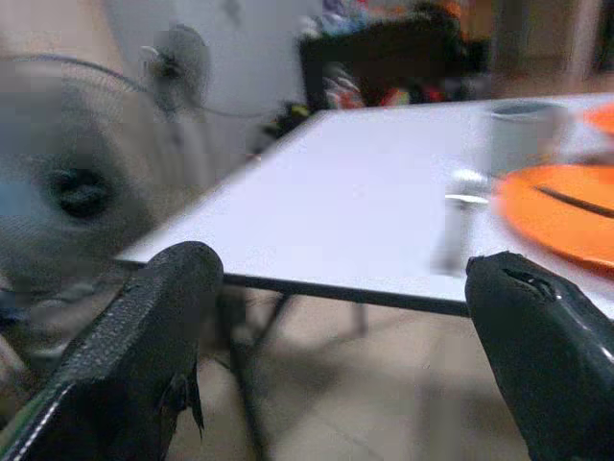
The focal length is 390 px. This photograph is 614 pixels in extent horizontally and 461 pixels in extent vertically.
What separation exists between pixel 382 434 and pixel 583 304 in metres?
0.988

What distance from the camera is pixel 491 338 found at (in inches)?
3.31

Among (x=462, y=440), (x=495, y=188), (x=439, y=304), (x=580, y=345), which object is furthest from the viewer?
(x=462, y=440)

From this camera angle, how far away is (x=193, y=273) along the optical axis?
8.3 cm

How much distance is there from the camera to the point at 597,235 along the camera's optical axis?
344mm

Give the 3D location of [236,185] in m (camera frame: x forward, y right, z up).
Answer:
(0.626, -0.116, 0.070)

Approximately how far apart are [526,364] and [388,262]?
30.3 centimetres

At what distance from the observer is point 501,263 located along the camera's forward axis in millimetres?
87

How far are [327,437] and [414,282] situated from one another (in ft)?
2.461

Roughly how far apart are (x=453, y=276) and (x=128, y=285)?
320 mm

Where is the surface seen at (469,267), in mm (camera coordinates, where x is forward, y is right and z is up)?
(100, 41, -10)

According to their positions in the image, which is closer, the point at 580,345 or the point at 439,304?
the point at 580,345

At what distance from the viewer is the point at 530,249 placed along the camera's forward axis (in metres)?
0.357

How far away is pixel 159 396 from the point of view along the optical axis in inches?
2.60

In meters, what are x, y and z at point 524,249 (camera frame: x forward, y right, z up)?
(0.358, 0.198, -0.018)

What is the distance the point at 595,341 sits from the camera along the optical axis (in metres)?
0.061

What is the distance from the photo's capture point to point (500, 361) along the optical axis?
8.1 centimetres

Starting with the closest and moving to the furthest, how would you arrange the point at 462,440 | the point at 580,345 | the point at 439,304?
the point at 580,345, the point at 439,304, the point at 462,440

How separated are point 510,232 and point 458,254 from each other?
6.0cm

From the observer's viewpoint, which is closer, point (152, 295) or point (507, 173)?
point (152, 295)

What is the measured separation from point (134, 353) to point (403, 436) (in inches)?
39.52

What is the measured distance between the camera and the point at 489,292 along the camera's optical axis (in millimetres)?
87

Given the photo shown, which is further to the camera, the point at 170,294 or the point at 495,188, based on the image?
the point at 495,188
